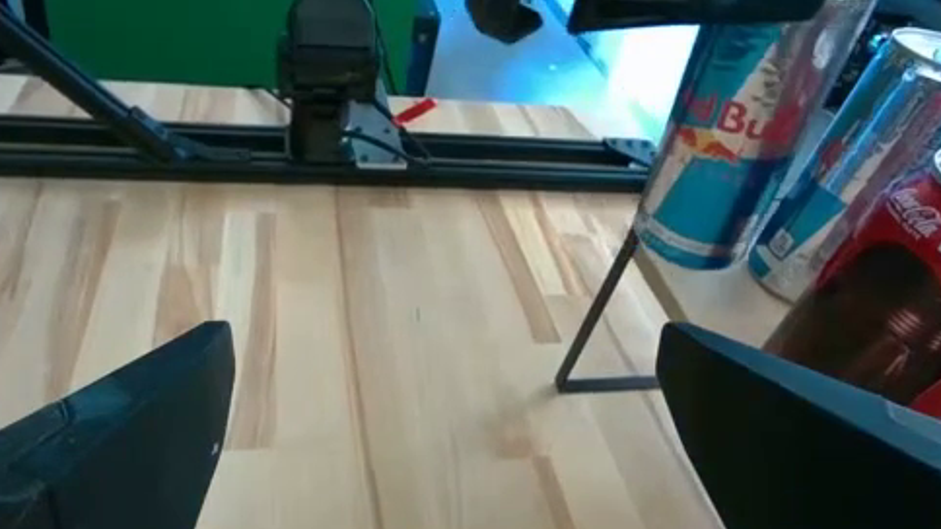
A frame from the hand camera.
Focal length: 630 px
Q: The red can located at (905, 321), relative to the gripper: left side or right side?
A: right
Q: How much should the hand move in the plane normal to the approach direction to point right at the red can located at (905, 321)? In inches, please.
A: right by 6.4 in, down by 1.7 in
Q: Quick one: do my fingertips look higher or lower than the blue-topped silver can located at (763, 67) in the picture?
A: lower
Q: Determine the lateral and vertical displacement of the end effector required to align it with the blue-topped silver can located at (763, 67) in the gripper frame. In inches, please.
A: right by 4.8 in, up by 1.4 in
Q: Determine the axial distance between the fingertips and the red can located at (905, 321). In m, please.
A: about 0.097 m
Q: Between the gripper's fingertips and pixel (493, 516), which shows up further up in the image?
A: the gripper's fingertips
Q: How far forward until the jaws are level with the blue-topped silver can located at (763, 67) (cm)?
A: about 14.4 cm
